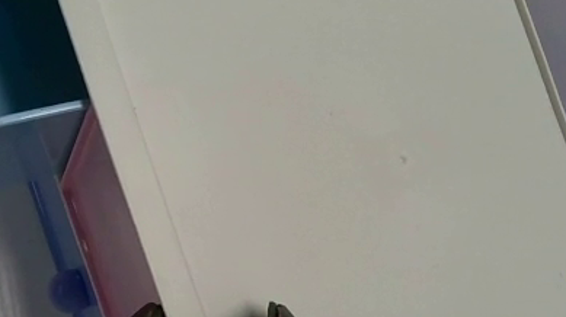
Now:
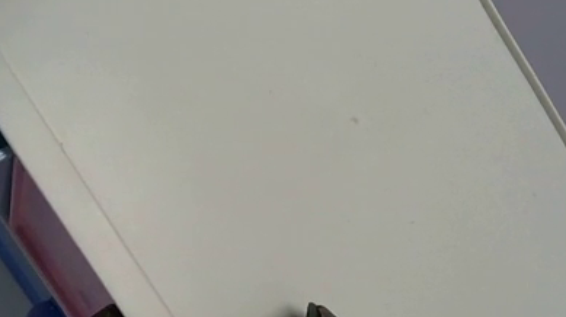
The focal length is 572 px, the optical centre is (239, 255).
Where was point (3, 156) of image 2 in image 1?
moved
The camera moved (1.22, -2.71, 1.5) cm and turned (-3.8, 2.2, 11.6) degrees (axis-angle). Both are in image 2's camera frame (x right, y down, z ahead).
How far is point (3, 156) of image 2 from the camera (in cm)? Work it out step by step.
Match in image 1: it moved, so can't triangulate
Depth by eye ≈ 13.0 cm
